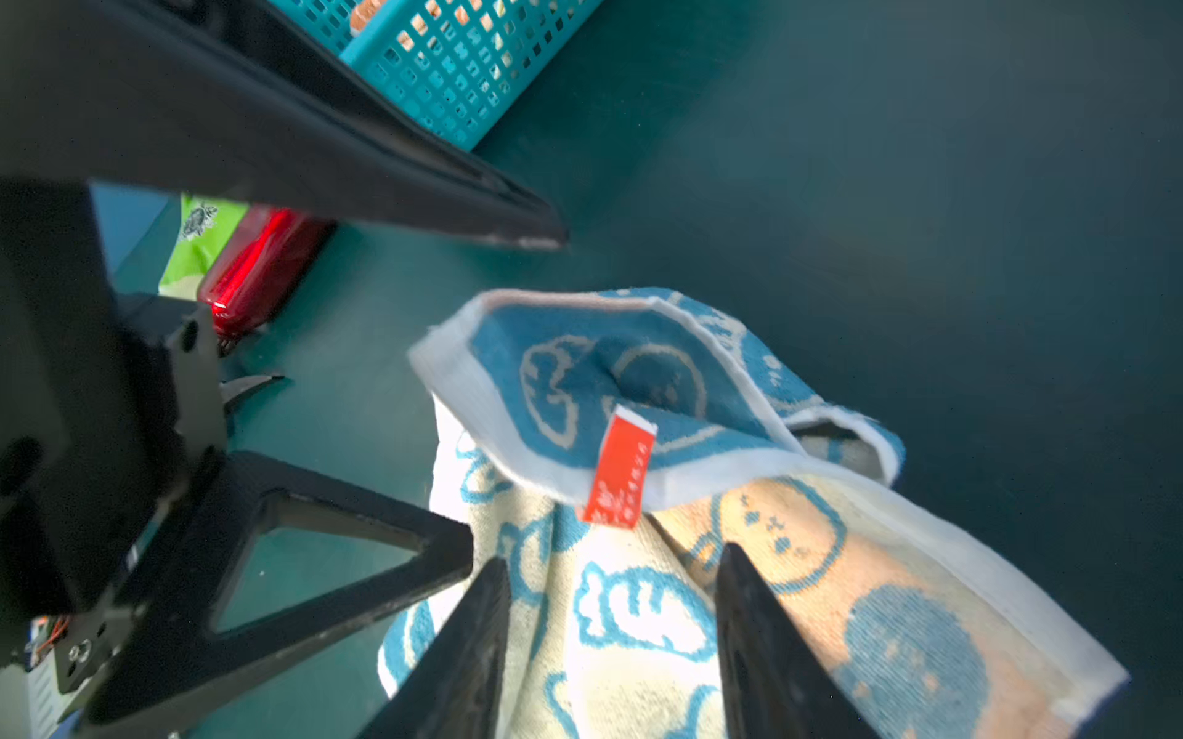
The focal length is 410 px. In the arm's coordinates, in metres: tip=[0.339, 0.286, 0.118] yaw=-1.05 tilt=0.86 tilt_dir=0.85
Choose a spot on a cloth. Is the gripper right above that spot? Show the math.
Cloth: at (946, 645)
Where the gripper would land: (665, 536)
Offset right in the image ~ 0.091 m
Offset up in the image ~ -0.029 m
Image right, in the arm's axes = (cos(yaw), sin(yaw)) = (cos(-1.05), sin(-1.05)) = (0.498, -0.867)
Image up, in the arm's axes = (-sin(yaw), cos(yaw)) = (0.867, 0.498)
Move = offset right * image right + offset up * image up = 0.091 * (0.498, -0.867) + (-0.029) * (0.867, 0.498) = (0.020, -0.093) m
New position = tip + move = (0.339, 0.286) + (0.020, -0.093) = (0.359, 0.193) m
Distance to move = sqrt(0.020**2 + (-0.093)**2) = 0.095 m
Lined up (within 0.02 m)? 0.095 >= 0.02, so no
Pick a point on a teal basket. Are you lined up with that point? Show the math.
Teal basket: at (450, 57)
Where the gripper would land: (665, 536)
Offset right in the image ~ -0.099 m
Offset up in the image ~ 0.237 m
Image right, in the arm's axes = (cos(yaw), sin(yaw)) = (cos(-1.05), sin(-1.05)) = (0.498, -0.867)
Image up, in the arm's axes = (-sin(yaw), cos(yaw)) = (0.867, 0.498)
Move = offset right * image right + offset up * image up = -0.099 * (0.498, -0.867) + 0.237 * (0.867, 0.498) = (0.156, 0.204) m
New position = tip + move = (0.339, 0.286) + (0.156, 0.204) = (0.495, 0.490) m
Distance to move = sqrt(0.156**2 + 0.204**2) = 0.257 m
Lined up (within 0.02 m)? 0.257 >= 0.02, so no
